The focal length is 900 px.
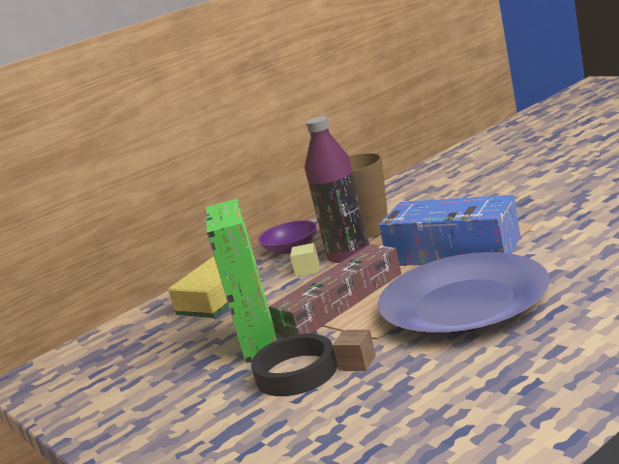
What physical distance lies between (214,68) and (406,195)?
0.42 m

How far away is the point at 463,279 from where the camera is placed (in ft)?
3.64

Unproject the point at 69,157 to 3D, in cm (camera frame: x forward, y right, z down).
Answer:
(144.5, -38.7, -12.1)

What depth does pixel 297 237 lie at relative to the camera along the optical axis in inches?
54.85

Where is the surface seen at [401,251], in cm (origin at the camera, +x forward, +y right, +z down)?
(119.6, 12.3, 2.6)

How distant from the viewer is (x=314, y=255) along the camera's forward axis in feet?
4.12

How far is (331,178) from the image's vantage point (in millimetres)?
1219

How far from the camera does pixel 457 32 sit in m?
1.95

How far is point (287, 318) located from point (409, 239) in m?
0.21

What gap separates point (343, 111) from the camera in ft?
5.85

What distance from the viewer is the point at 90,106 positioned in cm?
145.5

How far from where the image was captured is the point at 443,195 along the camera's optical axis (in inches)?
56.19

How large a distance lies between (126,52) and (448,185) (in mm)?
574

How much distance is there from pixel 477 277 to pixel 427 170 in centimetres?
48.8

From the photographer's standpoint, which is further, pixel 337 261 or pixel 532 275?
pixel 337 261

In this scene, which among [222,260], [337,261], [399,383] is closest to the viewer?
[399,383]

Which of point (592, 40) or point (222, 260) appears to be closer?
point (222, 260)
